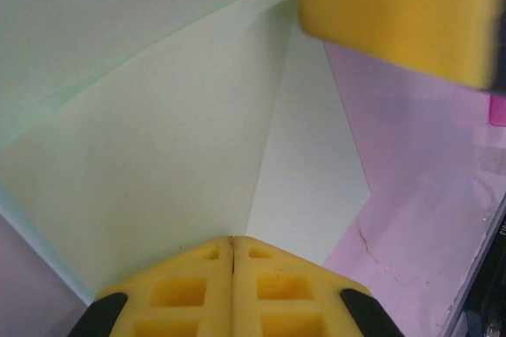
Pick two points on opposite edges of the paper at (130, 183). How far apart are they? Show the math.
True size: about 7.2 cm
Edges: (48, 238), (280, 83)
Apparent size = sqrt((280 - 48)^2 + (238 - 83)^2) = 279 px
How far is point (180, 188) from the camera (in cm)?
8.5
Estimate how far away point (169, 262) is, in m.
0.08
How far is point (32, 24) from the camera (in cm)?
6.2
